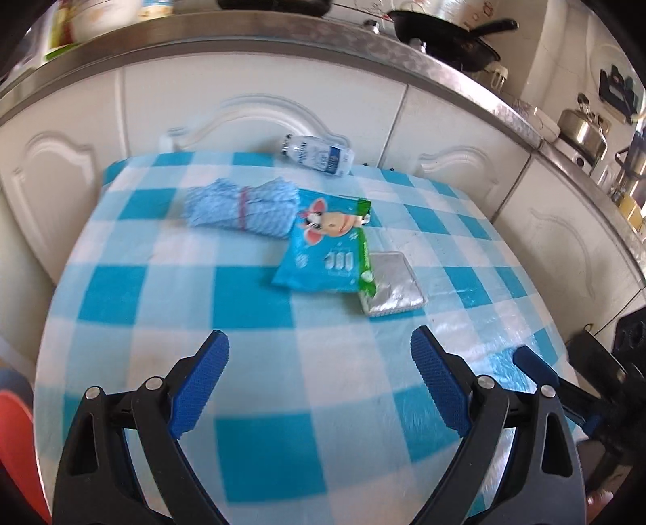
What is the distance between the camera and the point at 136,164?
25.0 centimetres

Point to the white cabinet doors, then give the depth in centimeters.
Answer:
(263, 96), 26.8 centimeters

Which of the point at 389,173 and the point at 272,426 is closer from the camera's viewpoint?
the point at 272,426

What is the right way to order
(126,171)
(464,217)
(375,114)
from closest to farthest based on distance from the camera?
(126,171) → (375,114) → (464,217)

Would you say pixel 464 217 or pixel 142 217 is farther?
pixel 464 217

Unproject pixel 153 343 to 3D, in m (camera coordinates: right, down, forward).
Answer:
(-0.107, 0.052, 0.127)

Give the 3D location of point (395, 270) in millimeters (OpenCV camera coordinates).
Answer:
(67, 6, 211)

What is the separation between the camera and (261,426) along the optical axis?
0.115 metres

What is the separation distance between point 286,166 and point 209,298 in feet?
0.723

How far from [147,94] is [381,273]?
14.48 inches

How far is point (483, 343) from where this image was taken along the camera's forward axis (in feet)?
0.627

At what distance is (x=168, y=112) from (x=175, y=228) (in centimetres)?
19.6

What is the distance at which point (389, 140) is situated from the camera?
0.355m

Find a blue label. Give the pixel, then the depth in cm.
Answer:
[333,160], 29.6 cm

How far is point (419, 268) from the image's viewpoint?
0.237 metres

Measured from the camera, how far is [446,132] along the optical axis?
352 mm

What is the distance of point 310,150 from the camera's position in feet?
0.968

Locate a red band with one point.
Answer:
(242, 210)

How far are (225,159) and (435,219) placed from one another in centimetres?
29.9

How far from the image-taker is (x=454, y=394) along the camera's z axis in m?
0.066

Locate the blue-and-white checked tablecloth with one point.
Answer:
[250,291]
